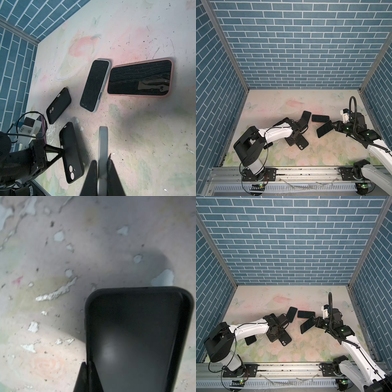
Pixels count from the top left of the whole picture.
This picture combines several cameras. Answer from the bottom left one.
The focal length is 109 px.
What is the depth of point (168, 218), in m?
0.08
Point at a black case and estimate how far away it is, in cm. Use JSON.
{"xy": [137, 331], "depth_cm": 11.3}
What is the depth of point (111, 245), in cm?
8.5
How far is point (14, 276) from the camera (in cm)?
8.9
